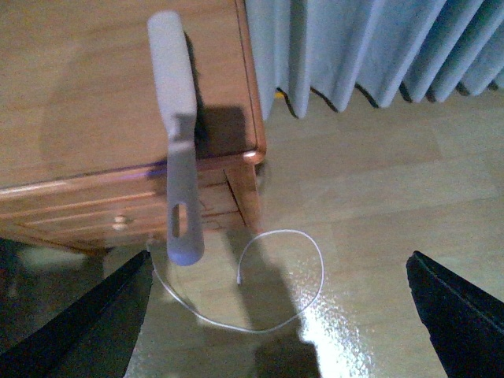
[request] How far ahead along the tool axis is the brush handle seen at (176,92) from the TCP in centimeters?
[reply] 23.0 cm
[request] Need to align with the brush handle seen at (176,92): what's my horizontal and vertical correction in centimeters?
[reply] left by 8.1 cm; up by 0.3 cm
